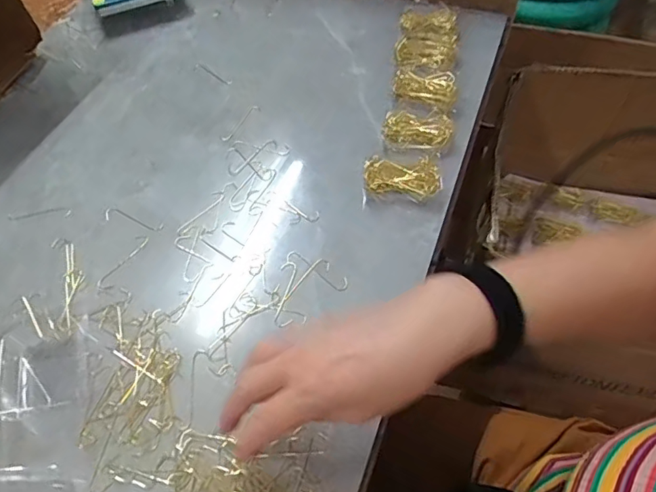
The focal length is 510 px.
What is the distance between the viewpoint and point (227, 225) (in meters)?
0.500

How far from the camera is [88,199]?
53.3 centimetres

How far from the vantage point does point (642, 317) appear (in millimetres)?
338

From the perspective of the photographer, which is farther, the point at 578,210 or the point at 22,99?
the point at 578,210

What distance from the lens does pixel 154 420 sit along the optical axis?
390mm

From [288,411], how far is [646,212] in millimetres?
781

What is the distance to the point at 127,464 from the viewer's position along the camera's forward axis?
0.374 meters

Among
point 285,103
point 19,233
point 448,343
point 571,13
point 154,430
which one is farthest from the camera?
point 571,13

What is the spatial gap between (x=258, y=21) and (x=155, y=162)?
309 mm

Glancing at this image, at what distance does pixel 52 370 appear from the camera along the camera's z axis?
0.419 m

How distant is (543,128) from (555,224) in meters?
0.160

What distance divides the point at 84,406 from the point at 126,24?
1.893ft

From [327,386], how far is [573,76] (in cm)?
65.2

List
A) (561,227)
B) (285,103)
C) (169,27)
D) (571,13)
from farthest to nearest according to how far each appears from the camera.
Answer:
(571,13)
(561,227)
(169,27)
(285,103)

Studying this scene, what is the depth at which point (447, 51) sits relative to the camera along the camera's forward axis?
629mm

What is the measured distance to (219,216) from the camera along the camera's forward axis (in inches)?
19.94

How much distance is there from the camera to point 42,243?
50.3 centimetres

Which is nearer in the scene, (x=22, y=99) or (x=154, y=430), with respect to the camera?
(x=154, y=430)

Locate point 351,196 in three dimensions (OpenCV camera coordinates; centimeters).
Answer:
(2.3, -5.0, 50.6)

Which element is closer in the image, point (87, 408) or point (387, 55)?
point (87, 408)

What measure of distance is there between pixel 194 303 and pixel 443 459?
1.089ft

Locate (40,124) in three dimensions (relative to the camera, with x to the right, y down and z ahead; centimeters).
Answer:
(-34.2, -14.5, 60.5)

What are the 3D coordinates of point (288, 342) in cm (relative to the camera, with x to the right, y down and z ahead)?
(-2.5, 6.1, 31.9)
